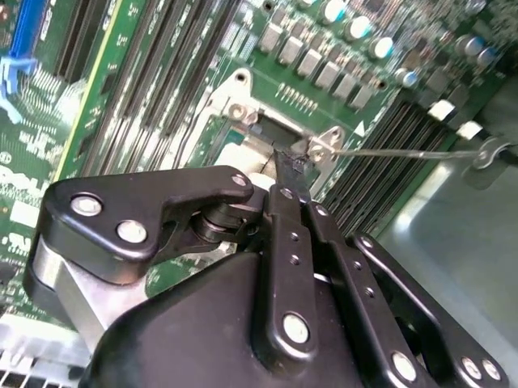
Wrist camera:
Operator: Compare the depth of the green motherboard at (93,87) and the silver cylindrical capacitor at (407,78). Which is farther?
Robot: Given the green motherboard at (93,87) and the silver cylindrical capacitor at (407,78), the farther one from the lens is the silver cylindrical capacitor.
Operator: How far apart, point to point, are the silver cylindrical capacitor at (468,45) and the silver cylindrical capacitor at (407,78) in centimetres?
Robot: The direct distance between the silver cylindrical capacitor at (468,45) and the silver cylindrical capacitor at (407,78) works out to 3.1cm.
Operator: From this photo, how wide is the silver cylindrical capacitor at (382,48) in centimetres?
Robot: Width-wise, the silver cylindrical capacitor at (382,48) comes in at 1.0cm.
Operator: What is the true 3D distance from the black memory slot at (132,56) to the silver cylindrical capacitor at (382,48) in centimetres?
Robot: From the black memory slot at (132,56) to the silver cylindrical capacitor at (382,48) it is 11.0cm.
